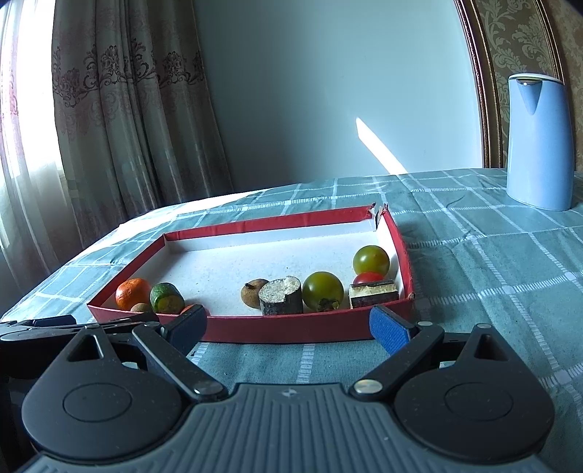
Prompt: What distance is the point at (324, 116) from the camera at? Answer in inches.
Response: About 42.1 inches

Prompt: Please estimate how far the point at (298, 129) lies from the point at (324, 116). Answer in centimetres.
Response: About 13.4 centimetres

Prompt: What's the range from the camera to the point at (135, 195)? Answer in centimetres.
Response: About 90.1 centimetres

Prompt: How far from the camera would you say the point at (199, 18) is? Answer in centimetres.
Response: About 104.6 centimetres

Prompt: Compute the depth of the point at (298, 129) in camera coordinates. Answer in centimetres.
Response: About 114.3 centimetres

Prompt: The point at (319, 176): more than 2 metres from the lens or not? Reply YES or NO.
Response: NO

